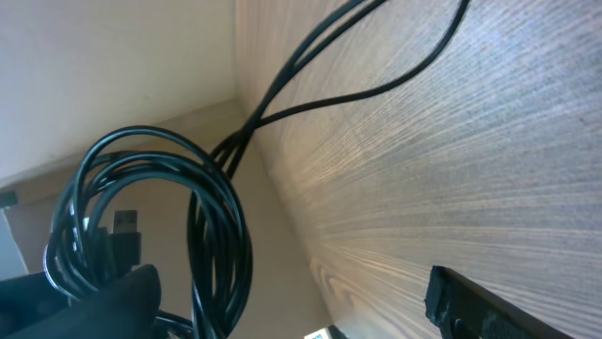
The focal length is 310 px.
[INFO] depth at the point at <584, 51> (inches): 5.0
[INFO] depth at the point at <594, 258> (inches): 6.1
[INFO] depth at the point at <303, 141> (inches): 20.9
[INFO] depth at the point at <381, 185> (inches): 13.1
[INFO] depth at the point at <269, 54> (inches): 20.3
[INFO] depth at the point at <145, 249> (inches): 34.6
